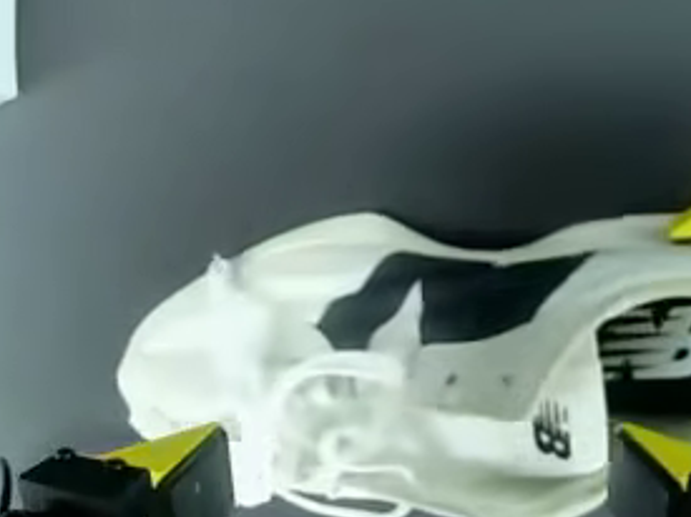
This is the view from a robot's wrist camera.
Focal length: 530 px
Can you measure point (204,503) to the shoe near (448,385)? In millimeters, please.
79 mm.
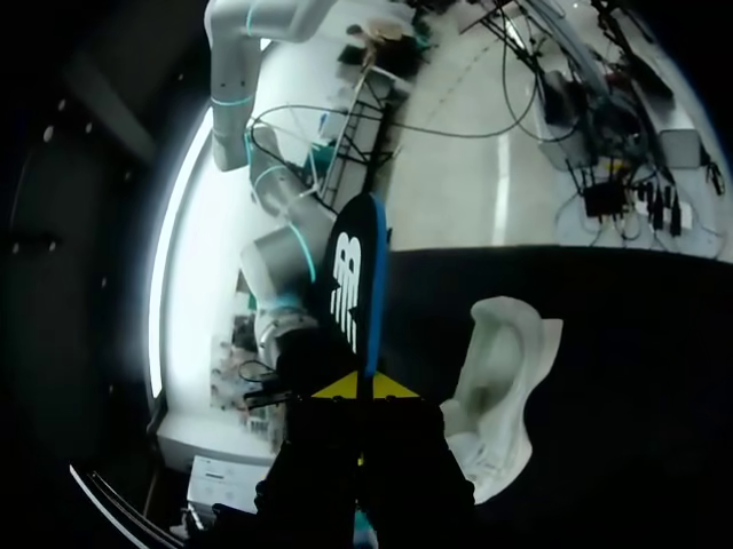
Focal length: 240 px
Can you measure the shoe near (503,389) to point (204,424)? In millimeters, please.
4023 mm.
